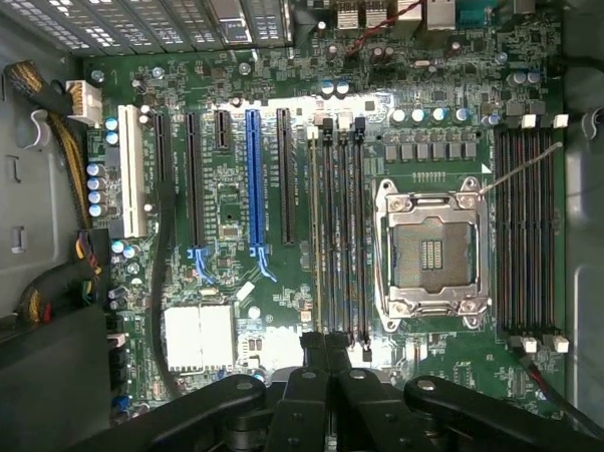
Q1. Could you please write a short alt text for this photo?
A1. A black robotic gripper reaches over a green computer motherboard with expansion slots and a processor socket.

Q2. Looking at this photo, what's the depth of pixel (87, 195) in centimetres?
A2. 27cm from the camera.

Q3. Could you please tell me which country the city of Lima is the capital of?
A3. Lima is the capital of Peru.

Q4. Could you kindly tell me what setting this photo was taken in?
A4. Inside an open computer case

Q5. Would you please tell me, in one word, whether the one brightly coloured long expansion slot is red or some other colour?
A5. Blue

